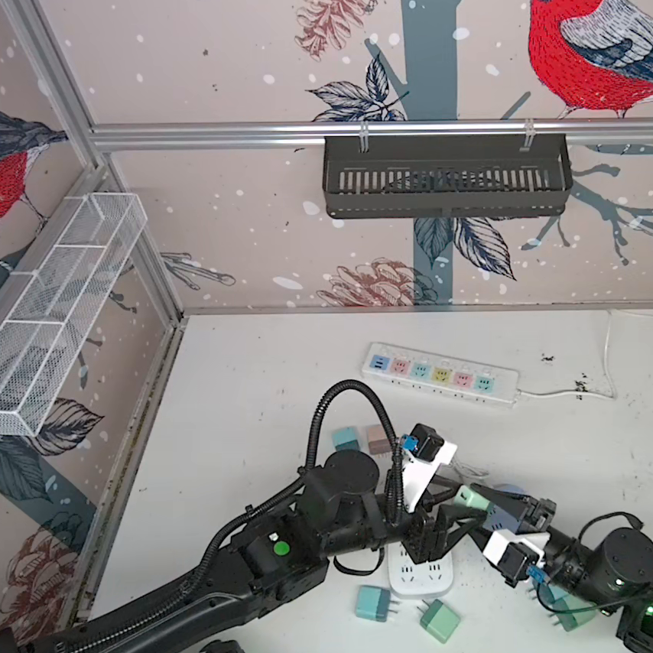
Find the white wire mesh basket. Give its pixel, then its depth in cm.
(31, 359), 74.5 cm
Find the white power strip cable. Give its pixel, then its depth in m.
(638, 314), 1.200 m
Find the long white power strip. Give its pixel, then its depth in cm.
(436, 372), 108.8 cm
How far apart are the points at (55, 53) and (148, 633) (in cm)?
84.6
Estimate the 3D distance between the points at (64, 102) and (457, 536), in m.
0.892
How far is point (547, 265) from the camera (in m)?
1.205
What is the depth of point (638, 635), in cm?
59.1
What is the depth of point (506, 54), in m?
0.882
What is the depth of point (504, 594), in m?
0.847
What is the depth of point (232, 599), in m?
0.501
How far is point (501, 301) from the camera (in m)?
1.264
